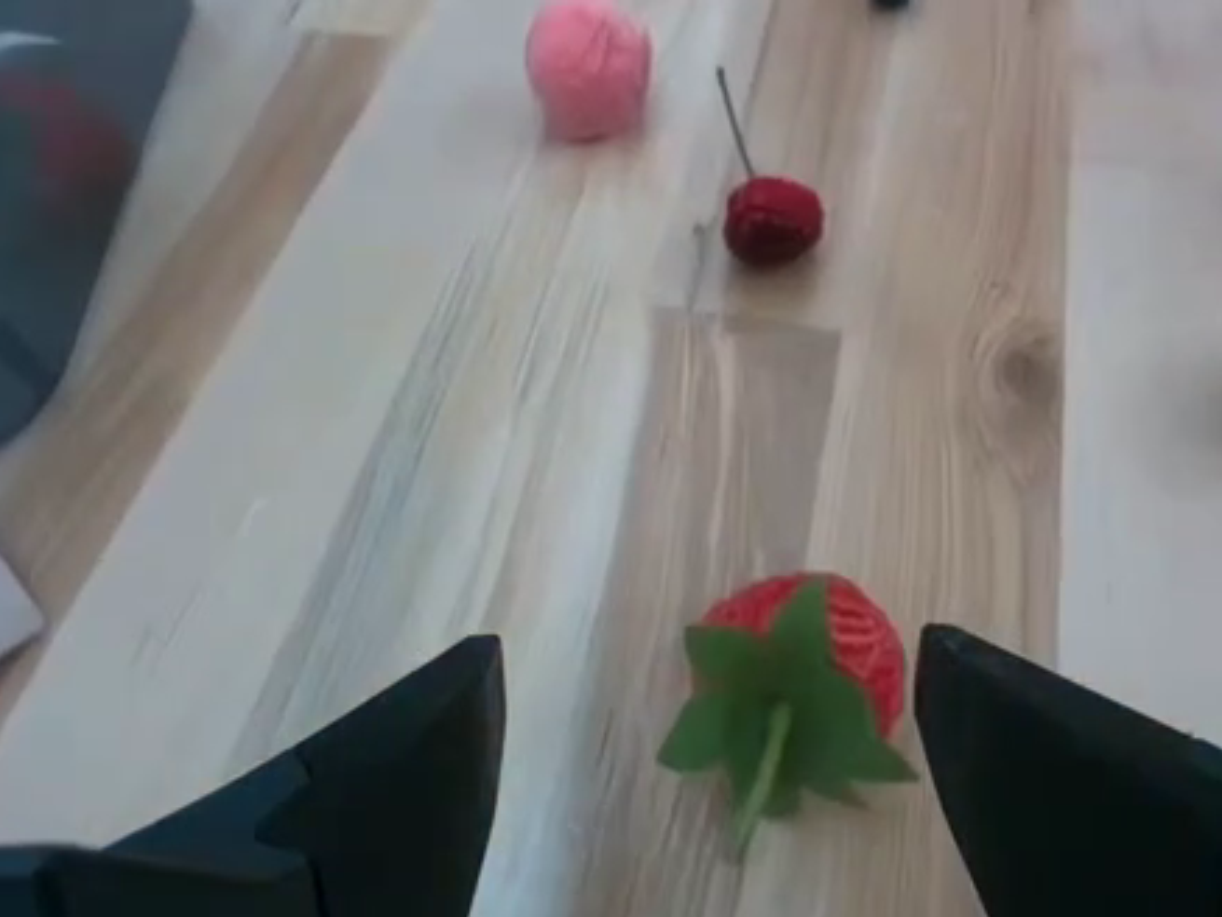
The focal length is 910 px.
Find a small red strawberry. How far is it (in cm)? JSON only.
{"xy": [795, 652], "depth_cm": 12.5}
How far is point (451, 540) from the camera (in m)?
0.171
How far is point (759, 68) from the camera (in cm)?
23.4
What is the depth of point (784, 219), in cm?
18.8
